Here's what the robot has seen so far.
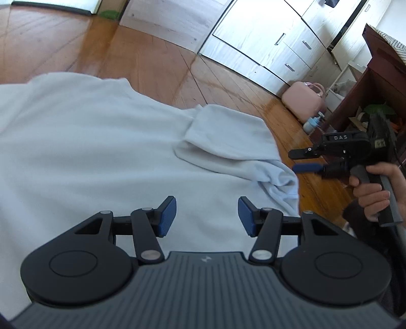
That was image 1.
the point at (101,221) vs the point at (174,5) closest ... point at (101,221)
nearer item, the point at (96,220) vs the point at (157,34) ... point at (96,220)
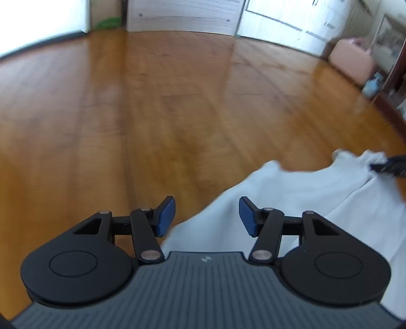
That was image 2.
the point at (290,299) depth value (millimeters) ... 42
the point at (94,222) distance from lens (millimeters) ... 81
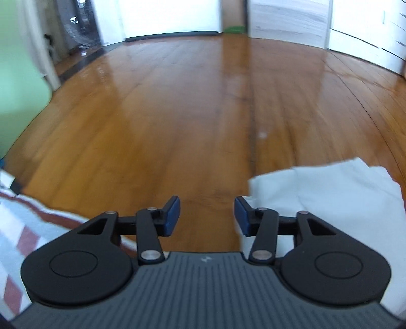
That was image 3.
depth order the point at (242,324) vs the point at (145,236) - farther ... point at (145,236)
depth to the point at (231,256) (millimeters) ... 62
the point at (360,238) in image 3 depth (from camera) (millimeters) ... 138
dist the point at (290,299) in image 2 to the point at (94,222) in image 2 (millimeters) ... 91
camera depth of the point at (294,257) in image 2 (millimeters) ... 60
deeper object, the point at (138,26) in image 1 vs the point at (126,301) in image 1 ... point at (138,26) in image 1
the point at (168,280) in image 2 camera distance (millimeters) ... 52
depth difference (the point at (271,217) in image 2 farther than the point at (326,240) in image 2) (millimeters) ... 26
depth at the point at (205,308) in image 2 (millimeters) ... 42
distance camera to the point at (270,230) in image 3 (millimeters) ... 80
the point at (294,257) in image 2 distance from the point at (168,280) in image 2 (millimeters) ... 46
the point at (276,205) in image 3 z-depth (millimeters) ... 176
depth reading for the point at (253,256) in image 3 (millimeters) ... 62
